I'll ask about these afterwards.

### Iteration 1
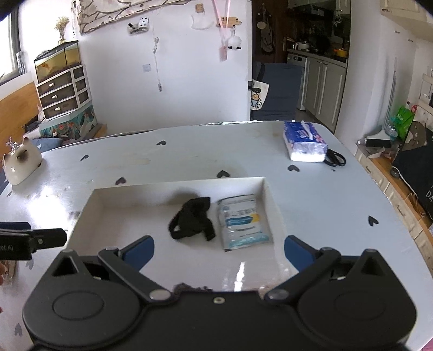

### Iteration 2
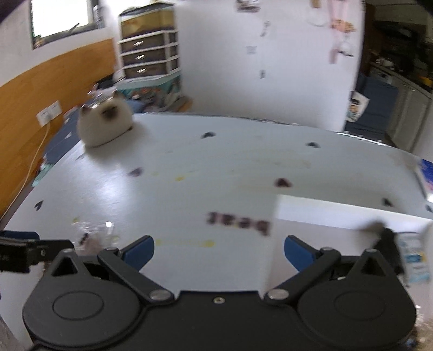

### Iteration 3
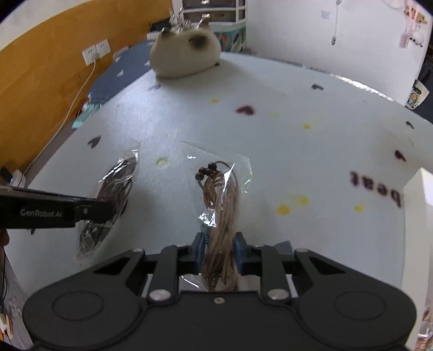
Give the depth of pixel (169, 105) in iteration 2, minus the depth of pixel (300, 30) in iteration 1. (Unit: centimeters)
-124.6

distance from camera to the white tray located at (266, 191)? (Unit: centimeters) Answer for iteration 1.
32.2

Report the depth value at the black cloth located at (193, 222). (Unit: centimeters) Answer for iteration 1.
28.7

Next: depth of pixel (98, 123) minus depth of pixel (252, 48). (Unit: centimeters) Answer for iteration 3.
-75.7

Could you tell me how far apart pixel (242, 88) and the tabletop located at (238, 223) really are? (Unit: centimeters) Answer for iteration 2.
114.6

